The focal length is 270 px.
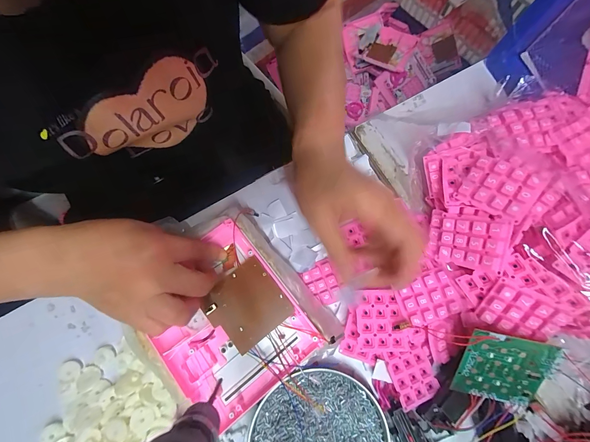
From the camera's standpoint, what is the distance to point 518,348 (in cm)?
23.4

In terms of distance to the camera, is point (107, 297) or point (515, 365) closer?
point (107, 297)

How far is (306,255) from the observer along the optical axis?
1.061 feet

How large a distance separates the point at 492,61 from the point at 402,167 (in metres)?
0.209

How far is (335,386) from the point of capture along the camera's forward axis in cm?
27.9

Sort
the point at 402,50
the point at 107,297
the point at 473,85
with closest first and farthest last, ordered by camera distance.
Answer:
the point at 107,297, the point at 473,85, the point at 402,50

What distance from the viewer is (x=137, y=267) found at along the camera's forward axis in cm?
21.1

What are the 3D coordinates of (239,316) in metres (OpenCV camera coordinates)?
(-0.057, 0.097, 0.275)

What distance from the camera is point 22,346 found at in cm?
30.2

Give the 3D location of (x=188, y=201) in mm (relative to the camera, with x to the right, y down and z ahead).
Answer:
(-168, -31, 428)

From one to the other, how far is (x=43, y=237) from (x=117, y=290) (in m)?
0.071

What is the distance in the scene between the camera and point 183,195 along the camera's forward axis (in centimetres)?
42.8

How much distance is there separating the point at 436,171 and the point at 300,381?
0.270 m

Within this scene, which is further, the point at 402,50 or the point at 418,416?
the point at 402,50

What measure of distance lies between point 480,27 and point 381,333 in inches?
45.40

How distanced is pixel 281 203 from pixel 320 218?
0.126m

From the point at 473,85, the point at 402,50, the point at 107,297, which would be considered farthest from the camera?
the point at 402,50

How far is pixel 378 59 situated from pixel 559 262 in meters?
0.838

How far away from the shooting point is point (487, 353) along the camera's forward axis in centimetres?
24.1

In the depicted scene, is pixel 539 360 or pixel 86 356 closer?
pixel 539 360

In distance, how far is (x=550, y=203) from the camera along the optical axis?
24.5 centimetres

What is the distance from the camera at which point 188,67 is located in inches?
8.58

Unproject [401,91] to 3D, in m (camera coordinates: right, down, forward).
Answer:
(0.340, -0.417, 0.866)
